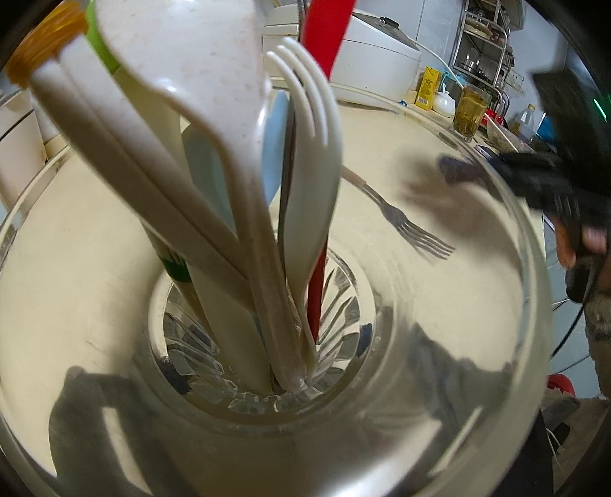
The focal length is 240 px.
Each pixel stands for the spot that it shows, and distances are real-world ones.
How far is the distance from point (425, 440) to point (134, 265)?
215mm

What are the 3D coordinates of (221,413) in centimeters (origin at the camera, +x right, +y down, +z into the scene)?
(-3.9, 7.6, 9.3)

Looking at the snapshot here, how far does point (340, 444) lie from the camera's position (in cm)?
8.8

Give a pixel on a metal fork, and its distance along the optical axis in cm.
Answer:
[401, 221], 18.7 cm

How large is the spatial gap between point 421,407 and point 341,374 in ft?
0.172

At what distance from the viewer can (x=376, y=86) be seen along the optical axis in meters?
0.314

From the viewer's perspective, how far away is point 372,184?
0.704 feet

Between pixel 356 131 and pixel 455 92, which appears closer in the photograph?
pixel 356 131

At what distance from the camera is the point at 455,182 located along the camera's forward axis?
249 millimetres

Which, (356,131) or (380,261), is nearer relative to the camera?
(380,261)

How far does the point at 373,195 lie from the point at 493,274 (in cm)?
13.9

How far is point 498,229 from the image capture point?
20.6cm

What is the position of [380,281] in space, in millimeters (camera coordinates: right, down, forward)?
(52, 15, 148)

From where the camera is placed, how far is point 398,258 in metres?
0.162

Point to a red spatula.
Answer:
(325, 27)

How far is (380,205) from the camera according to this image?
0.196 metres

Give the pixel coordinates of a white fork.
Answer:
(308, 126)

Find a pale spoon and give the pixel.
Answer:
(183, 57)

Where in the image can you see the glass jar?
(439, 381)

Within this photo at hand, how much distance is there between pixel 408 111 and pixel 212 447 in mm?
638

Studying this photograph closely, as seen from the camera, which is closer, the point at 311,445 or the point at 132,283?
the point at 311,445

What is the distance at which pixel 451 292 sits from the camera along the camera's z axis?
148 millimetres
